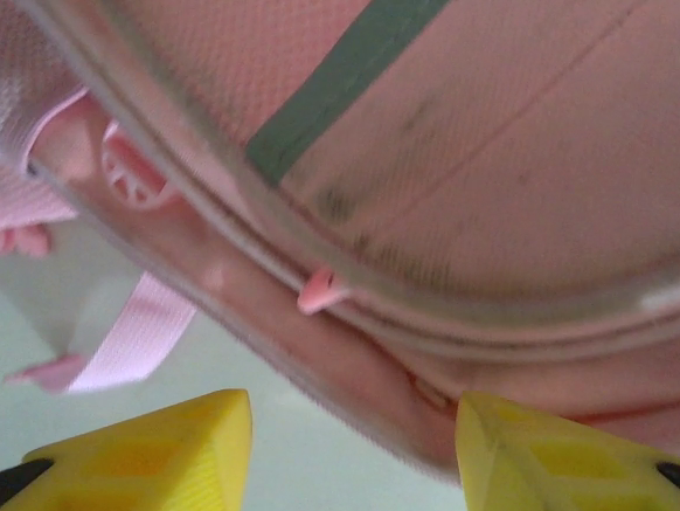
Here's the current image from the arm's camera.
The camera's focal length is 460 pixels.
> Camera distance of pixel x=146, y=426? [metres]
0.076
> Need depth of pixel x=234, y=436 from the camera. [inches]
3.3
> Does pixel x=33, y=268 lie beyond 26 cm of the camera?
no
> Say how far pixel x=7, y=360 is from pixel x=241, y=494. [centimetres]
18.9
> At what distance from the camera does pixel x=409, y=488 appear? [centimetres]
18.5
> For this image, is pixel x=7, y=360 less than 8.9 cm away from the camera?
no
